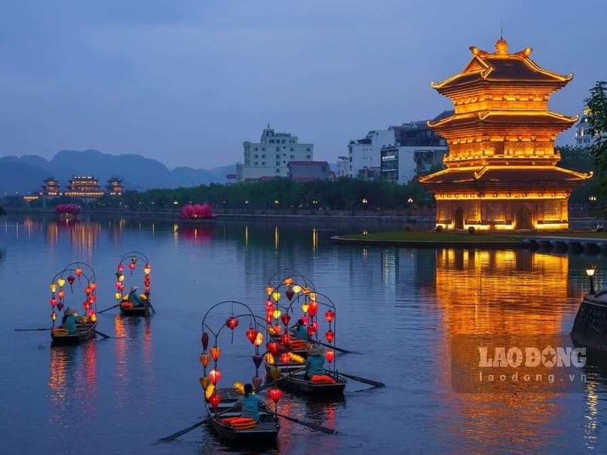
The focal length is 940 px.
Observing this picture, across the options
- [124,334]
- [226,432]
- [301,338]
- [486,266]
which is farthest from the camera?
[486,266]

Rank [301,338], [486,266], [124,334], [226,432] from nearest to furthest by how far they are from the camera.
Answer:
[226,432] < [301,338] < [124,334] < [486,266]

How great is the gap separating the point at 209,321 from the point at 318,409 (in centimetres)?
1831

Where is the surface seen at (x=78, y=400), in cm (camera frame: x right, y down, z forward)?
(-715, 550, 2971)

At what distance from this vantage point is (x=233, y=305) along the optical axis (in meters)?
51.0

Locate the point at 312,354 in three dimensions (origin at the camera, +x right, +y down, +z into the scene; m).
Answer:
(0.29, 4.08, 30.03)

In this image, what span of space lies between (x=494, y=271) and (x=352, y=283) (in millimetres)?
12852

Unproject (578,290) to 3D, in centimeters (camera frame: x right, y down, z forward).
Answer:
(1655, 377, 5659)

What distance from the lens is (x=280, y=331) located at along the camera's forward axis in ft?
123

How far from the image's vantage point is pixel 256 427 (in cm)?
2454

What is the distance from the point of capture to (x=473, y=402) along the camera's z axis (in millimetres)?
28994

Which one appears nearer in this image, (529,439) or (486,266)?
(529,439)

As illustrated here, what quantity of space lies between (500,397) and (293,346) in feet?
25.8

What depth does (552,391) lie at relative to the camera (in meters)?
30.3

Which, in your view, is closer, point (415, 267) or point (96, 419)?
point (96, 419)

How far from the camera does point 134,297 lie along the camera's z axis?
48.4 metres

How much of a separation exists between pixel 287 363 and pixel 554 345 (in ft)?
40.1

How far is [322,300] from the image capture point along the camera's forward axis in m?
53.2

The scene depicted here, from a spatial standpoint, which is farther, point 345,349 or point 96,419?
point 345,349

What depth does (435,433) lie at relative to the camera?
26.1 meters

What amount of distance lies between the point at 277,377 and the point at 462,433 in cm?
546

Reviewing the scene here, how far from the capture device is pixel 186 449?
24719 millimetres

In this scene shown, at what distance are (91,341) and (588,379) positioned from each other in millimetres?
20246
